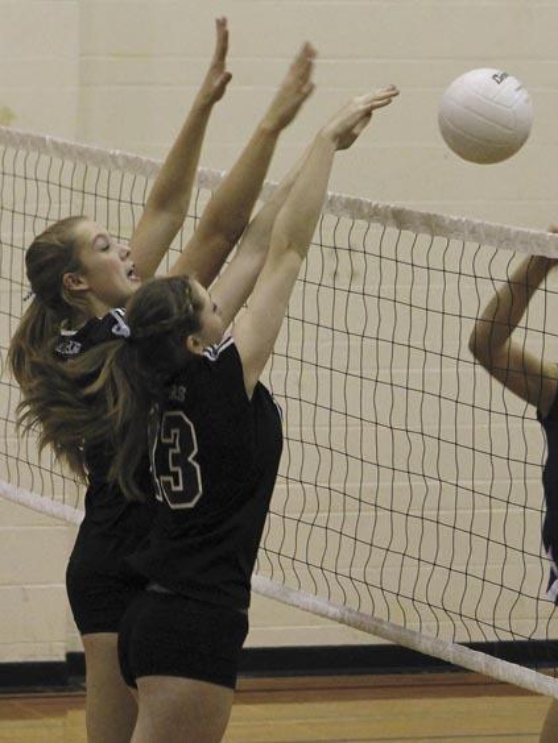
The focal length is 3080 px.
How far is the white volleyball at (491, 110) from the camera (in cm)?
818.0
